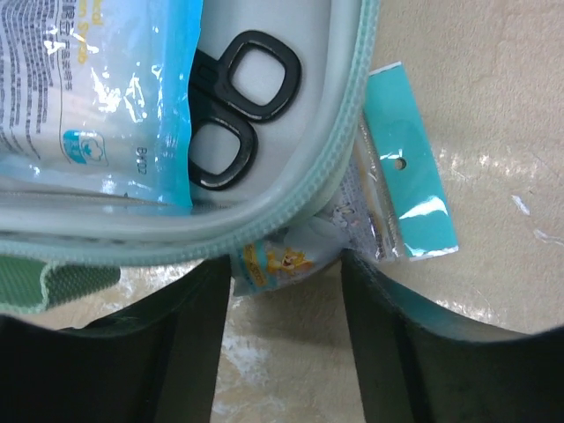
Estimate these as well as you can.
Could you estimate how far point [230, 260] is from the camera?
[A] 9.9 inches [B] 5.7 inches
B

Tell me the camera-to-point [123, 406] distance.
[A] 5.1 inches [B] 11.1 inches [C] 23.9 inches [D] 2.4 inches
D

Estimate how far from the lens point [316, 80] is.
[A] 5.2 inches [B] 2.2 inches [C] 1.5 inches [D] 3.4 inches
A

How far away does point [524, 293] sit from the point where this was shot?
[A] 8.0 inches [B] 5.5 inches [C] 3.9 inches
B

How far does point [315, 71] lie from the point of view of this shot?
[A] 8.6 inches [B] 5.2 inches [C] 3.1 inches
B

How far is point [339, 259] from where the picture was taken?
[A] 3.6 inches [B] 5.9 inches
B

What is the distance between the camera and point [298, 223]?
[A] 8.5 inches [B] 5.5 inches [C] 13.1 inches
B

